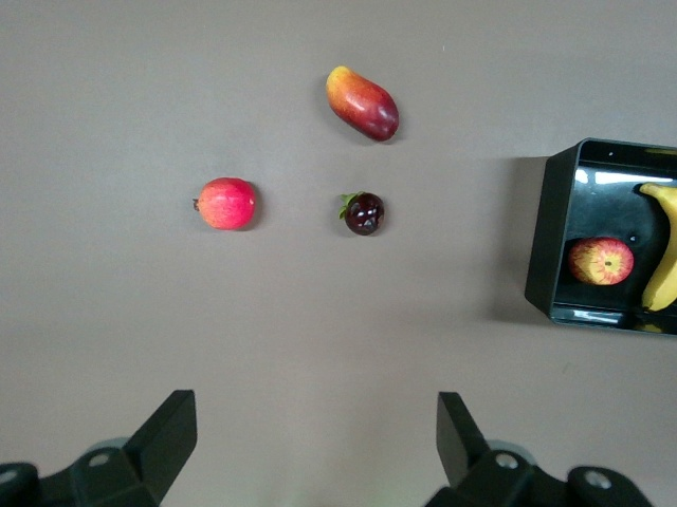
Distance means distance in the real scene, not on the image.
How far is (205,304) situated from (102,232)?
0.644 feet

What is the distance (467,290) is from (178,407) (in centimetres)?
56.3

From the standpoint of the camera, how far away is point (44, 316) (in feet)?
2.159

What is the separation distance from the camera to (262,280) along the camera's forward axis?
2.112 feet

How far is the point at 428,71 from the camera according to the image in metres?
0.599

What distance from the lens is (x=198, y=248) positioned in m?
0.639

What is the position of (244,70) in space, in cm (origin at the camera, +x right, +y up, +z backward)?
(-14.3, 27.8, -60.3)

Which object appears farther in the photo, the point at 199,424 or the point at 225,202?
the point at 199,424

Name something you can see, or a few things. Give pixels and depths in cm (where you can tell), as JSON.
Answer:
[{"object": "banana", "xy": [663, 263]}, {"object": "mango", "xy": [362, 101], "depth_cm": 55.3}, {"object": "apple", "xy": [601, 261], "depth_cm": 56.3}, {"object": "dark fruit", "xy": [364, 212], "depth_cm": 57.4}, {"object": "pinkish-red fruit", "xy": [226, 203], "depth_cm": 56.3}, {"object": "box", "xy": [542, 237], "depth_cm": 59.7}]

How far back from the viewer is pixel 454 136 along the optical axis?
61.0 centimetres

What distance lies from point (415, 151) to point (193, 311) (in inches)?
16.80

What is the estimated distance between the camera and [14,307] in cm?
65.6

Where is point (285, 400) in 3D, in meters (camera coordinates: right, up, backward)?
(-0.093, -0.234, -0.671)

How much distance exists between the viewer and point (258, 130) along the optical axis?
2.013 feet

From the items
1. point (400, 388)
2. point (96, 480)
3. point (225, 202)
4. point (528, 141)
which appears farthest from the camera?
point (400, 388)

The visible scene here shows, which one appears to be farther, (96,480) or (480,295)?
(480,295)

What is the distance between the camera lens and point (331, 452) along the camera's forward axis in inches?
26.83

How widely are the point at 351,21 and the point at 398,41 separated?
0.074 metres
